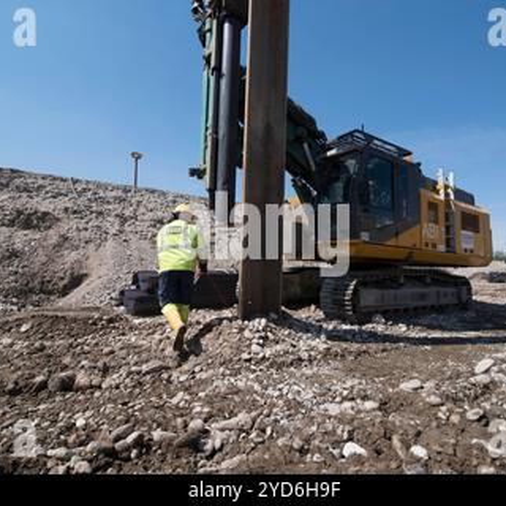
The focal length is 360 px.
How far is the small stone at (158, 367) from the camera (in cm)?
345.5
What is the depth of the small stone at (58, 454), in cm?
209.7
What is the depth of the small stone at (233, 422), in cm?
243.6
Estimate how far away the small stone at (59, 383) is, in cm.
314.5
